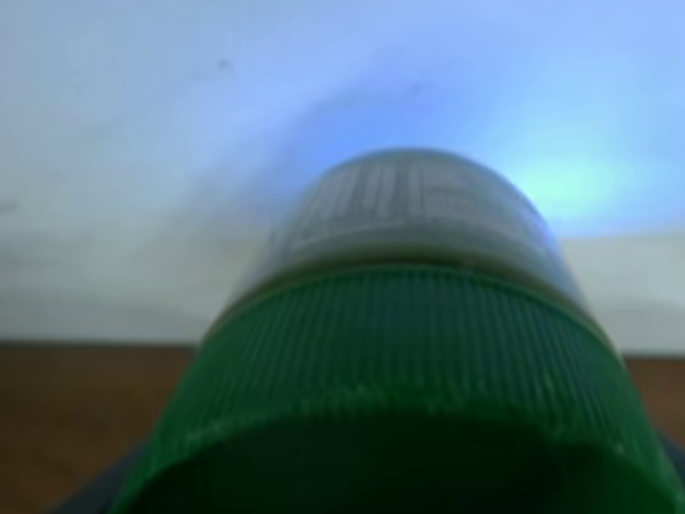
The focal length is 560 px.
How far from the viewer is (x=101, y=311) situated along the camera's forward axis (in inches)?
17.87

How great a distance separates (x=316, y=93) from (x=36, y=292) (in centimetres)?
34.7

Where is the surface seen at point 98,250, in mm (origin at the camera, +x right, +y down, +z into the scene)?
(-151, -5, 361)

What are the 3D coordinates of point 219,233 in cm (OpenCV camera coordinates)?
(-6.5, -1.3, 30.5)

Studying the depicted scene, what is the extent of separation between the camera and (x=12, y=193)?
0.325m

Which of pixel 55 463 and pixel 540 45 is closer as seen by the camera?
pixel 540 45

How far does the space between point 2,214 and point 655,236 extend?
35.7cm

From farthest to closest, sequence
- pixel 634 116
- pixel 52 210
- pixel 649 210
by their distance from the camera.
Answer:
1. pixel 52 210
2. pixel 649 210
3. pixel 634 116

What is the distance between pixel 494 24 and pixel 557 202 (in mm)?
85

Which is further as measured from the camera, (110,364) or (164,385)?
(110,364)

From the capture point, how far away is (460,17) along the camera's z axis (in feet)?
0.530

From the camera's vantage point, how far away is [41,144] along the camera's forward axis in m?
0.276

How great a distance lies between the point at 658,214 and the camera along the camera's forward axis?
20.7 cm

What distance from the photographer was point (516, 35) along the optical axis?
0.161 m

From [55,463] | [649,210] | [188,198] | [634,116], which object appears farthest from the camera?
[55,463]

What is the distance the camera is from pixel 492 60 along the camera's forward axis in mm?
171

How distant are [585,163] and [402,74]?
0.247 ft

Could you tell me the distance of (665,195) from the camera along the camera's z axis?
0.199 m

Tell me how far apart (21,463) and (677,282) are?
0.486 m

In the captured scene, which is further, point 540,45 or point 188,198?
point 188,198

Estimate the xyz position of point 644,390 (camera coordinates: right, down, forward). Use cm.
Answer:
(16.3, 7.2, 28.5)

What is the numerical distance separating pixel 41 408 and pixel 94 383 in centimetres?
5.3

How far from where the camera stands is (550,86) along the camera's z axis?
173 mm
